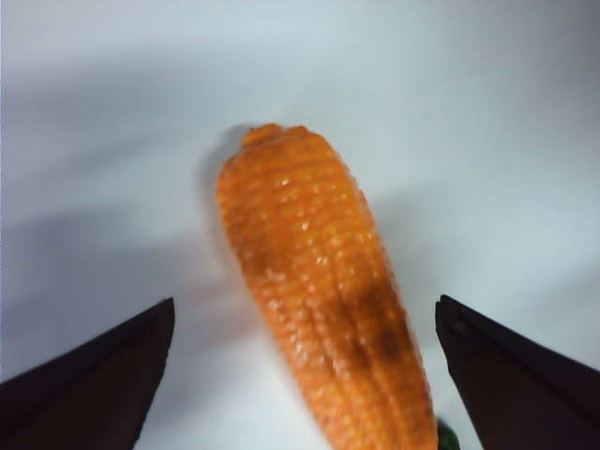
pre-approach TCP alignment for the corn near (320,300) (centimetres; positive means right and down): 0.4, -0.5
